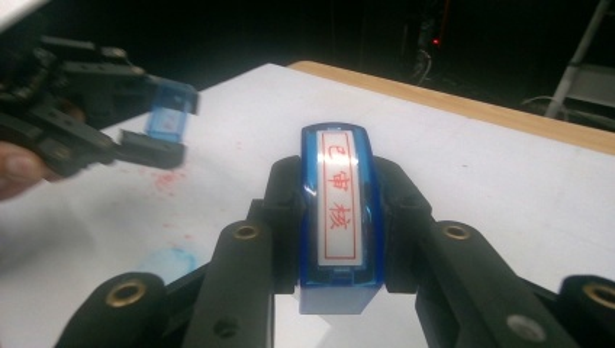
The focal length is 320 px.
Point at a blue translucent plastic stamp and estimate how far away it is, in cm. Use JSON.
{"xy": [343, 234], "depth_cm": 8.4}
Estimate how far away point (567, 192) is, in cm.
29.6
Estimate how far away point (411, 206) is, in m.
0.076
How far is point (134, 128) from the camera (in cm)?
45.2
